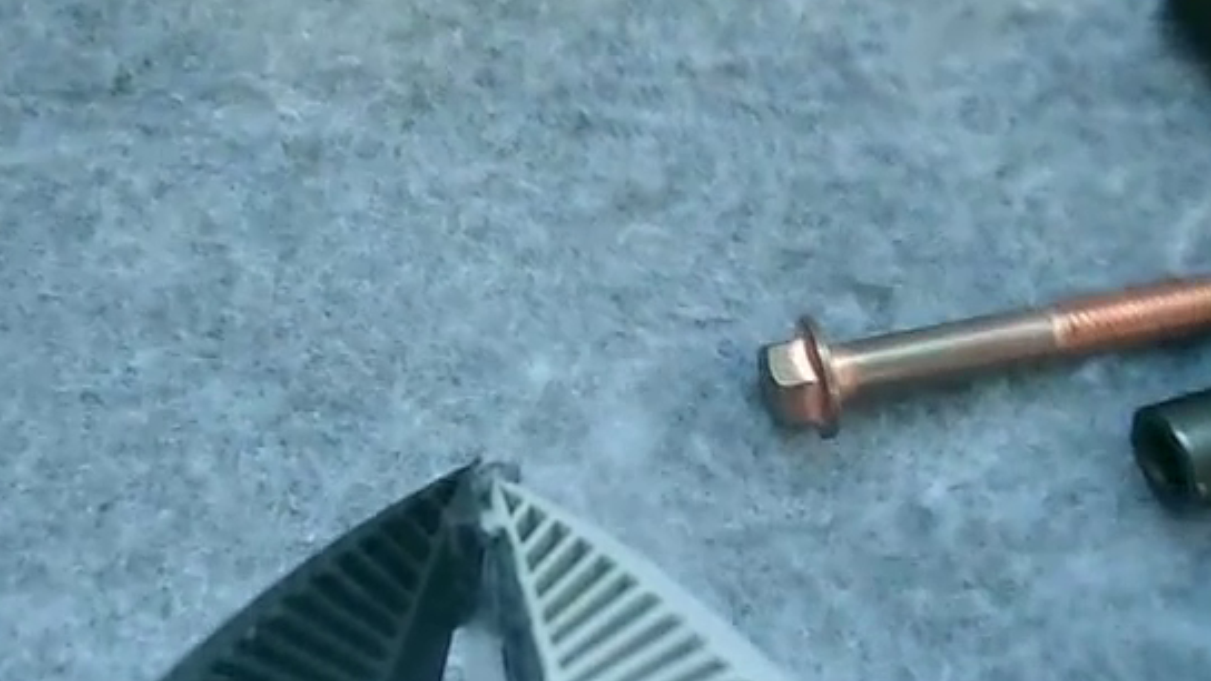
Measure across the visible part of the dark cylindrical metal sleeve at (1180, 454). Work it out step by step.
Actual span ≈ 1.8 cm
Endpoints: (1180, 397), (1180, 506)
Apparent span = 506 - 397 = 109 px
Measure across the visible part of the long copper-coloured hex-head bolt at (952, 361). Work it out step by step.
Actual span ≈ 7.3 cm
Endpoints: (762, 383), (1205, 332)
Apparent span = √((1205 - 762)² + (383 - 332)²) = 446 px
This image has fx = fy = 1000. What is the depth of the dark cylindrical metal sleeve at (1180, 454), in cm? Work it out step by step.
Distance = focal length · actual span / apparent span = 1000 · 1.8 / 109 = 16.5 cm
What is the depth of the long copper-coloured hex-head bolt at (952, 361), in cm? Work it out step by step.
Distance = focal length · actual span / apparent span = 1000 · 7.3 / 446 = 16.4 cm
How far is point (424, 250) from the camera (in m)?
0.19
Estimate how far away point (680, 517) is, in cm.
17.6
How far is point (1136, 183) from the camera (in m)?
0.17
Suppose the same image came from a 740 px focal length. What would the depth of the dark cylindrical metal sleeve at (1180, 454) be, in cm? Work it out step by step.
Distance = focal length · actual span / apparent span = 740 · 1.8 / 109 = 12.2 cm
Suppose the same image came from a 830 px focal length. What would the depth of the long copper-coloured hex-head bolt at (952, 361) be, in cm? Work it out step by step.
Distance = focal length · actual span / apparent span = 830 · 7.3 / 446 = 13.6 cm
